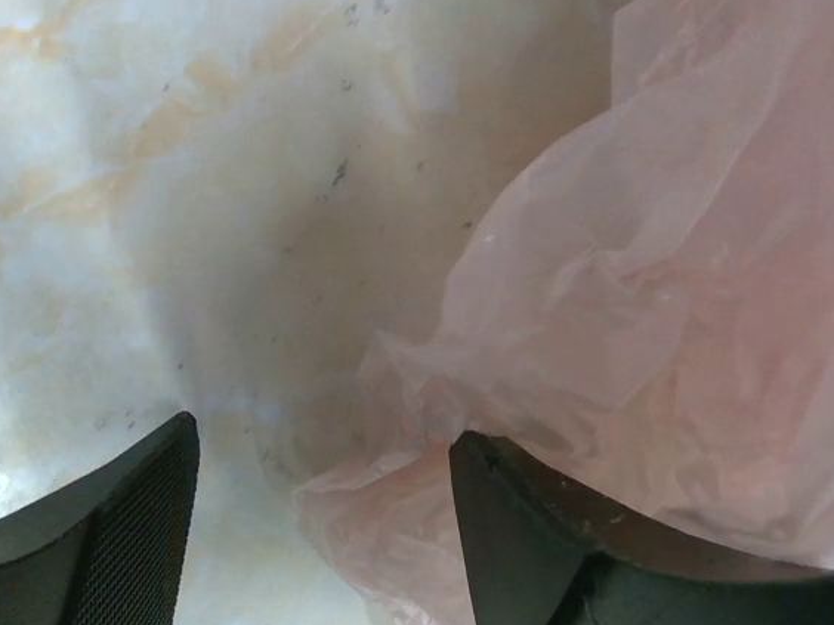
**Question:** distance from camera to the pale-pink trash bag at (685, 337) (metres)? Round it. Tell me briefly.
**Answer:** The camera is 0.16 m from the pale-pink trash bag at (685, 337).

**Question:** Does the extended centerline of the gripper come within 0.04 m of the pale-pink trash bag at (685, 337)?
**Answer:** No.

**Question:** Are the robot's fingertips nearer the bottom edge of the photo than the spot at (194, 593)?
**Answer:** No.

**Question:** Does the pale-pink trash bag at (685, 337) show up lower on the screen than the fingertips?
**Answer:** No.

